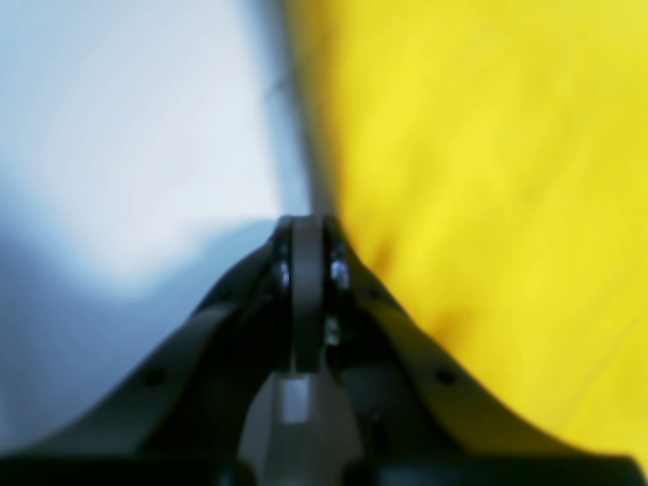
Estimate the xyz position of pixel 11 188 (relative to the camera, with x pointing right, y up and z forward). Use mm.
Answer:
(-99, 17, 110)

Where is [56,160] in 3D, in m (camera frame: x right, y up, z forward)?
(-0.085, 0.026, 0.111)

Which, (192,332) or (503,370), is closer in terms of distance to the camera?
(192,332)

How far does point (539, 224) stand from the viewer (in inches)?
4.94

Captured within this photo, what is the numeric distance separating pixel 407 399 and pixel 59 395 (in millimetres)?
105

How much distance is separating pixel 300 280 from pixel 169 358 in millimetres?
40

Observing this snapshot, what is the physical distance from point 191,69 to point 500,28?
3.89 inches

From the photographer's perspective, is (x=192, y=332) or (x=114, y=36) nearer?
(x=192, y=332)

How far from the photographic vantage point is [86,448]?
47 millimetres

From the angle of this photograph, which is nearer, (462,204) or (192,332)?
(192,332)

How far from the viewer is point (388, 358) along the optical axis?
7.2 centimetres

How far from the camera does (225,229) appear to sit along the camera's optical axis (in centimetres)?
11.1

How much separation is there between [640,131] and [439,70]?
0.225 feet

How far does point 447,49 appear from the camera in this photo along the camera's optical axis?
0.390ft

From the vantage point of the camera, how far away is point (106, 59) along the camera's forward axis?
11.4cm

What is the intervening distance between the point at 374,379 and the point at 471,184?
0.249ft

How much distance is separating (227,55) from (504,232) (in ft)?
0.35

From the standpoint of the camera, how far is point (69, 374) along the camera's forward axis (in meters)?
0.11

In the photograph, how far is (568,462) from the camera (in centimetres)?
4.2

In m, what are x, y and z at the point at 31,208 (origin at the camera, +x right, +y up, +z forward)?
(-0.092, 0.011, 0.109)

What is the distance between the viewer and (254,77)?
4.55 inches
